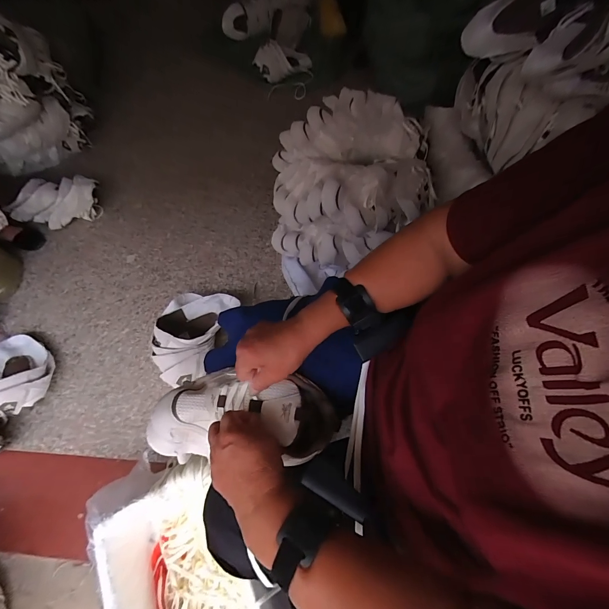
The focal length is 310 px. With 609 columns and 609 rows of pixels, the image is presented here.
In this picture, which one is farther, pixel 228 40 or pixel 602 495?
pixel 228 40

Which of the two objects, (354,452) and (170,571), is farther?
(170,571)

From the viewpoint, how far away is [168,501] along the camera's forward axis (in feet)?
2.157

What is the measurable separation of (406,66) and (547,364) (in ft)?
3.866

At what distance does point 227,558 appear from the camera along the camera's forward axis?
398 millimetres

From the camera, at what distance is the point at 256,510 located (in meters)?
0.293

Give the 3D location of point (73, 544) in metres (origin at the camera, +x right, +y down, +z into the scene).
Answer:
(-0.547, 0.570, 0.738)

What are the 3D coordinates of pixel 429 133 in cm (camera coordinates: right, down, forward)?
(34.3, -46.7, 85.1)

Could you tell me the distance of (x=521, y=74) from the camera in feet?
2.161

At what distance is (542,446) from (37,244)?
1.556 meters

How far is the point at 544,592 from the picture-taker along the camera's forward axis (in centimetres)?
18.5

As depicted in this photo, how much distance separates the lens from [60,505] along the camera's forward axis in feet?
2.543

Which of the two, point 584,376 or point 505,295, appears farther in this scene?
point 505,295

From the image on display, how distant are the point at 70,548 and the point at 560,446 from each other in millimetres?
1021

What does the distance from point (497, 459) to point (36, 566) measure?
1.051 meters

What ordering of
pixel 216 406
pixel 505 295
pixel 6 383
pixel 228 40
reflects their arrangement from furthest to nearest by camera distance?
pixel 228 40, pixel 6 383, pixel 216 406, pixel 505 295

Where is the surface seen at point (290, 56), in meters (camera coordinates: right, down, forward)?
(-0.060, -1.092, 1.372)

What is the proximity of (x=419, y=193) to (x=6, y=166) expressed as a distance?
63.14 inches

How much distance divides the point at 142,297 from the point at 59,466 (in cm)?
50.7

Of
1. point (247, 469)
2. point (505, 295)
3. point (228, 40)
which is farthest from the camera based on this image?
point (228, 40)

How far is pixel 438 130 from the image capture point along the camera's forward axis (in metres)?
0.847

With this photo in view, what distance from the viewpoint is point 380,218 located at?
0.783 metres

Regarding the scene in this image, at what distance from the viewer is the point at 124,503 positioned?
24.90 inches
